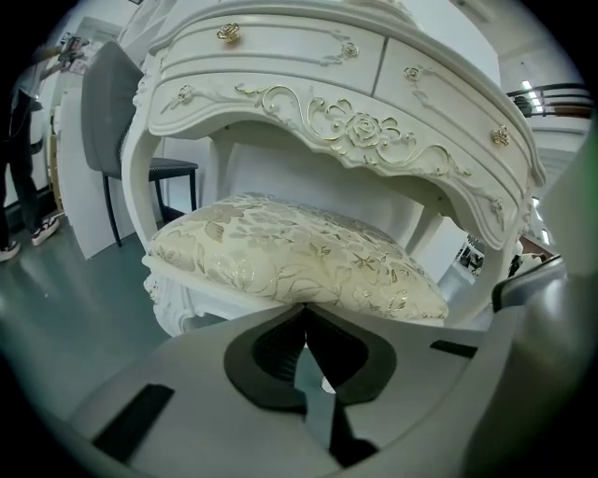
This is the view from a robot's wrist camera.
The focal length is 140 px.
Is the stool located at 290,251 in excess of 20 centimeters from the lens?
no

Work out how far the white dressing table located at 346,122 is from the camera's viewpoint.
12.6 centimeters

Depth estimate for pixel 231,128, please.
41.6 centimeters

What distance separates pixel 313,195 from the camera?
58.9 centimeters

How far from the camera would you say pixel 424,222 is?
45.8 centimeters

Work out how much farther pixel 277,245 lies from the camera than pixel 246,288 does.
2.1 centimeters

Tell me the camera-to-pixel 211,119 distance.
14.2 centimeters

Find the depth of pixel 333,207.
59.9 centimeters

